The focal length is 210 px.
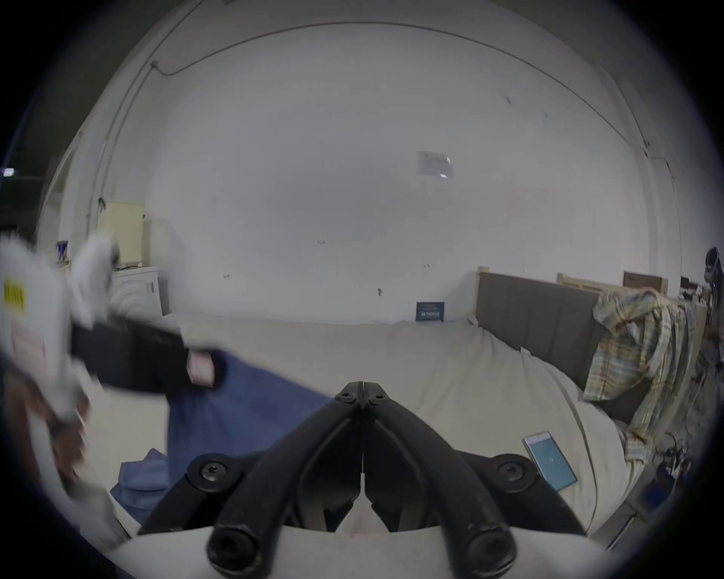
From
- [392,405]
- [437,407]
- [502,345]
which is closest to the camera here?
[392,405]

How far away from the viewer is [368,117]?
3.551ft

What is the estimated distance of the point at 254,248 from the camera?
3.943 feet

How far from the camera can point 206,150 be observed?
1088mm

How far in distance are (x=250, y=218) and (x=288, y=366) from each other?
3.203 ft

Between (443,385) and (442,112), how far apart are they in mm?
1602

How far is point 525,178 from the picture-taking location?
1120mm

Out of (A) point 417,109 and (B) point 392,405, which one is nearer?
(B) point 392,405

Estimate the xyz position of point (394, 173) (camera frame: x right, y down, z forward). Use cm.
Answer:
(19.2, -68.8, 114.4)

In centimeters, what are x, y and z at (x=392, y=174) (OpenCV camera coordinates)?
(18.0, -68.0, 114.5)

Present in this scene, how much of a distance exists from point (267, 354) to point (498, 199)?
1.574 meters

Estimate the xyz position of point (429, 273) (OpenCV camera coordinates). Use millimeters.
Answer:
(399, -94, 1226)

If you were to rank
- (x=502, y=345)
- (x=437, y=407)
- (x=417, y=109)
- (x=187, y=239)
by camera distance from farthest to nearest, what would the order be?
1. (x=187, y=239)
2. (x=417, y=109)
3. (x=502, y=345)
4. (x=437, y=407)

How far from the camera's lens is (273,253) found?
1.207 m

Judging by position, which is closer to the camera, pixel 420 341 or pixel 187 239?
pixel 420 341

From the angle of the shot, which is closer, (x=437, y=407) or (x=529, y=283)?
(x=437, y=407)

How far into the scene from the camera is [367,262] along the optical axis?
121.6 centimetres

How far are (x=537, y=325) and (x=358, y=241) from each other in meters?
0.977

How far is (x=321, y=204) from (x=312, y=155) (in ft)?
1.097

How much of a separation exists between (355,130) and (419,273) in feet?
3.205

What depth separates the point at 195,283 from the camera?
48.53 inches

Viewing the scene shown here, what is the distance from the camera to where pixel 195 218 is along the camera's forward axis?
116.8cm

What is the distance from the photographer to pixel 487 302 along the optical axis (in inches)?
40.47
